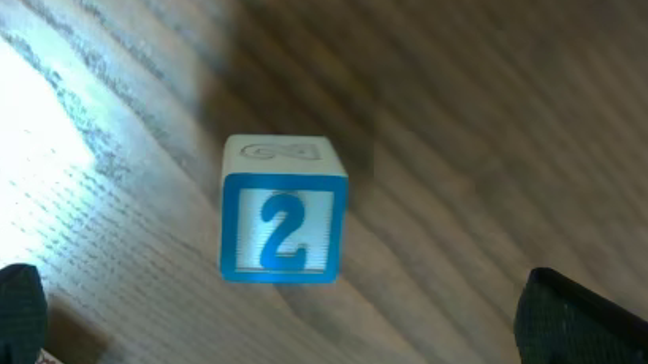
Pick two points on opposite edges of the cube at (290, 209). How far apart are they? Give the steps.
True size ≈ 3.0 cm
Edges: (221, 208), (343, 211)
Size in the image = √((343 − 221)² + (211 − 208)²) = 122 px
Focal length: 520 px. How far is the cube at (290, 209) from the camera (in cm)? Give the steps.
Distance = focal length × true size ÷ size in the image = 520 × 3.0 ÷ 122 = 12.8 cm
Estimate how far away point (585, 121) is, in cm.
15.7
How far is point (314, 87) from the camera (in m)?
0.149
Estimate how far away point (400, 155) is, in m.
0.156
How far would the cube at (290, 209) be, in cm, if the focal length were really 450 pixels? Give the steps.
Distance = focal length × true size ÷ size in the image = 450 × 3.0 ÷ 122 = 11.1 cm
